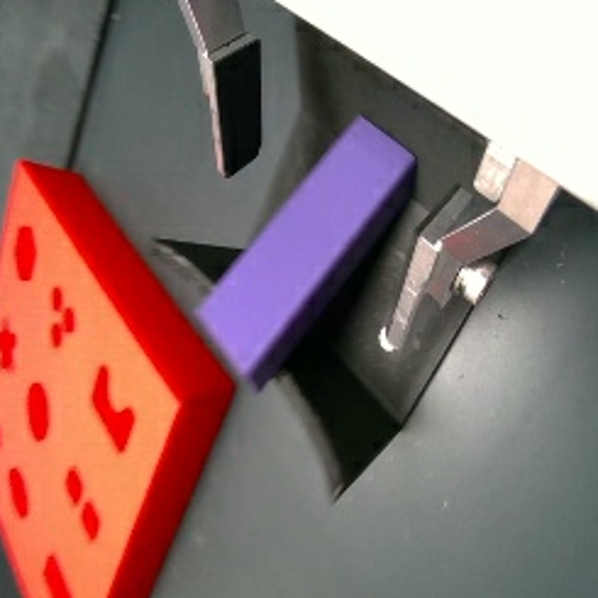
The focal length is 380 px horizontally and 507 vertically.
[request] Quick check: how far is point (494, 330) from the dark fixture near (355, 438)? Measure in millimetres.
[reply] 74 millimetres
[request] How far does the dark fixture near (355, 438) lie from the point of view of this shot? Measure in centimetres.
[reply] 15.6 centimetres
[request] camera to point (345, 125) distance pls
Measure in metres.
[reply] 0.193 metres
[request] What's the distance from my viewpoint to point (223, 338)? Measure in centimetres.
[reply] 14.9 centimetres
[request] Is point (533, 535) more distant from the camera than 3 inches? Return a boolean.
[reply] true
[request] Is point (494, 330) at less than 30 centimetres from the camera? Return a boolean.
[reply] true
